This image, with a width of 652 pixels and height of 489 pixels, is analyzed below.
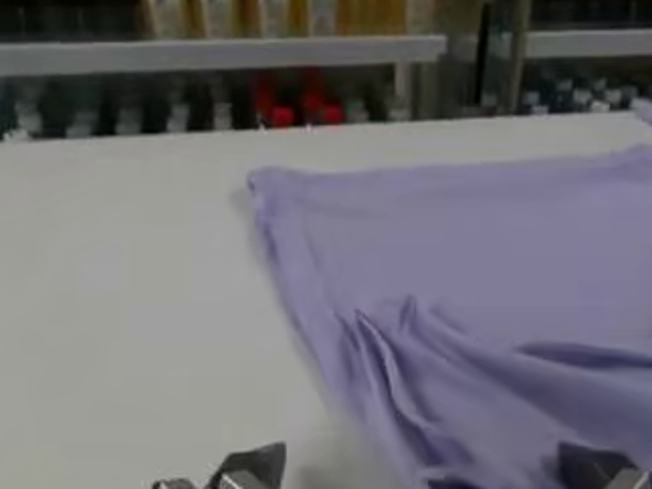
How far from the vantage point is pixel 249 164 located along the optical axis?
0.453 metres

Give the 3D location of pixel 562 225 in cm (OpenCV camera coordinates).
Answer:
(14.1, -1.1, 38.9)

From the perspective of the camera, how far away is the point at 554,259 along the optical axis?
0.357 meters

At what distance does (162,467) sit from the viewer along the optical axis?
24.0 centimetres

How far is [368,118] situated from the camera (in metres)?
1.181

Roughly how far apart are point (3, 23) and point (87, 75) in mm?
223

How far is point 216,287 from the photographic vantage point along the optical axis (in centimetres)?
33.4

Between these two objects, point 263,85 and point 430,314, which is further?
point 263,85

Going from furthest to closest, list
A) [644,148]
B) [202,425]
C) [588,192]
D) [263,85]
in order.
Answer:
1. [263,85]
2. [644,148]
3. [588,192]
4. [202,425]

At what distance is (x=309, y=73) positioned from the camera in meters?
1.171

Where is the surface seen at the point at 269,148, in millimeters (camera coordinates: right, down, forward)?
(-38, -66, 475)

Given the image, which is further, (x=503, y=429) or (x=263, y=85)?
(x=263, y=85)

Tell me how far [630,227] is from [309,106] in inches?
30.30

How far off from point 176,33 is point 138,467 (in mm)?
830

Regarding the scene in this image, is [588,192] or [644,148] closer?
[588,192]

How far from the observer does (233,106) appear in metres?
1.154

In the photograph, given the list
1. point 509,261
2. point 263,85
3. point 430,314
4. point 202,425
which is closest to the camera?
point 202,425

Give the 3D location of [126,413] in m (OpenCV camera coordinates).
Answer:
(-0.078, 0.066, 0.263)

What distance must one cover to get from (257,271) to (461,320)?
0.107 m

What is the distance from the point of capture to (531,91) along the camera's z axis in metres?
1.254

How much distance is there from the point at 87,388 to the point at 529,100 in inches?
44.19

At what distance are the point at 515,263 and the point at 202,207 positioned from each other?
0.605ft

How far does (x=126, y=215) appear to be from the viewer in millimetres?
394
